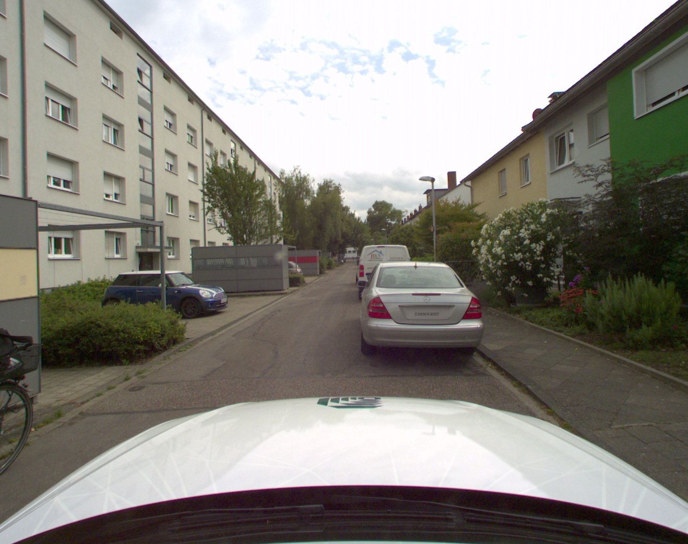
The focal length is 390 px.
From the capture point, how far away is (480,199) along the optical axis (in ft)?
72.1

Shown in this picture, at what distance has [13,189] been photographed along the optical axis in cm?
1352

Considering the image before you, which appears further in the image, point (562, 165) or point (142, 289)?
point (562, 165)

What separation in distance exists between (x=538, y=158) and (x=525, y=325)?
976 centimetres

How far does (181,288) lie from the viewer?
460 inches

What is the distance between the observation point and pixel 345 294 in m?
15.9

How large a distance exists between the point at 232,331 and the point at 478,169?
54.1ft

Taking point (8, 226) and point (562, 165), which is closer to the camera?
point (8, 226)

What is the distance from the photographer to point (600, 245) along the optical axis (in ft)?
25.1

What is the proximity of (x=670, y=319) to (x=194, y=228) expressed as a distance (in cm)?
2793

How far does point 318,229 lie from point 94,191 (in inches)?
1337

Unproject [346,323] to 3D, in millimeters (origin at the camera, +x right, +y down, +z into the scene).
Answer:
(44, 1166, 9078)

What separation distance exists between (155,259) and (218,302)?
13.9 metres

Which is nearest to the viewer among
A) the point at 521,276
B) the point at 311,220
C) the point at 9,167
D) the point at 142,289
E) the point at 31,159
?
the point at 521,276

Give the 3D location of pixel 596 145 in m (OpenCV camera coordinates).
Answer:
(7.36, -3.66, 11.17)

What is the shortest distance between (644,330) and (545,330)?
1866 mm

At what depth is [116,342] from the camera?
241 inches

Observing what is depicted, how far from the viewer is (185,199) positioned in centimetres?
2713

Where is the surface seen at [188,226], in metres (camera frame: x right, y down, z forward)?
(-11.16, -3.28, 27.62)

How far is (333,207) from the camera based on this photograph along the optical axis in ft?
158

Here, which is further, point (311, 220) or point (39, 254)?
point (311, 220)

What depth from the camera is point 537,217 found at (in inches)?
365

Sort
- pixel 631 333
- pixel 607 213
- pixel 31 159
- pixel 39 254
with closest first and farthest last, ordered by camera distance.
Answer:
pixel 39 254 < pixel 631 333 < pixel 607 213 < pixel 31 159
